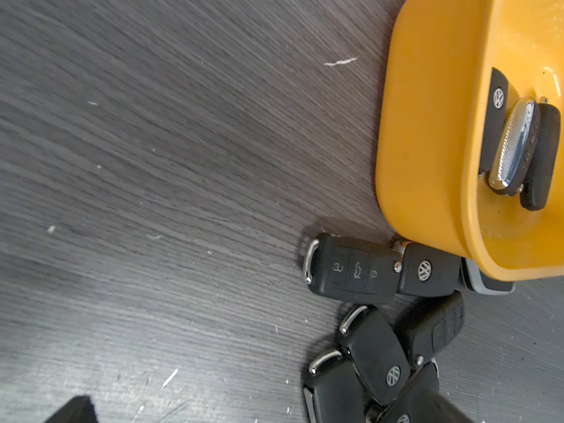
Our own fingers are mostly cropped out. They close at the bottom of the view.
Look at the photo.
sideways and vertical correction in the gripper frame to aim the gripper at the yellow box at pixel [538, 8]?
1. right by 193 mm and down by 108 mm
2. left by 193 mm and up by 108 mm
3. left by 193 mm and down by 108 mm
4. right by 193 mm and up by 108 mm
4
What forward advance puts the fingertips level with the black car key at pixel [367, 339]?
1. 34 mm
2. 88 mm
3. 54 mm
2
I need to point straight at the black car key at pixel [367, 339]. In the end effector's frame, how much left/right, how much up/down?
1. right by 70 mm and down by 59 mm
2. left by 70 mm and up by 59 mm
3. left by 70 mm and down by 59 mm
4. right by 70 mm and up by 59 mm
1
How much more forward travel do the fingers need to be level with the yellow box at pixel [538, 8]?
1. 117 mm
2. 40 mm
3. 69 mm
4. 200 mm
4
